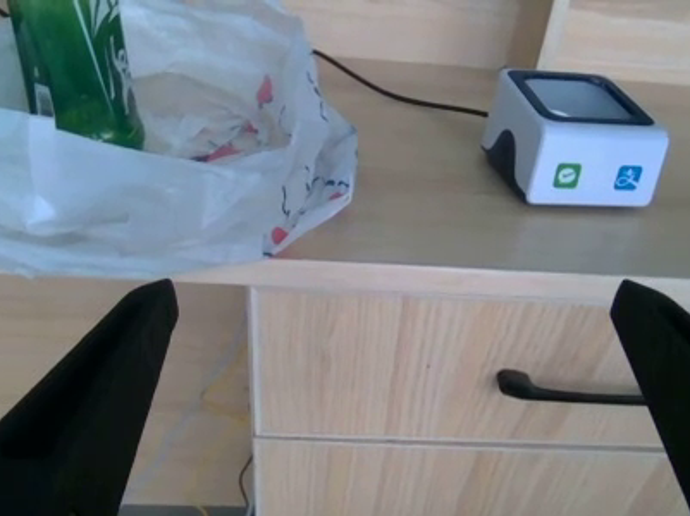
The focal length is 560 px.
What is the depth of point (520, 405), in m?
0.39
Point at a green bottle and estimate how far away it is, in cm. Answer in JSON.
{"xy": [69, 33], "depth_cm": 30.7}
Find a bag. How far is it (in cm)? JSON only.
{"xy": [38, 200], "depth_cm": 19.4}
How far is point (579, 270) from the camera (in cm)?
32.0
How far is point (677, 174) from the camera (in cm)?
46.7
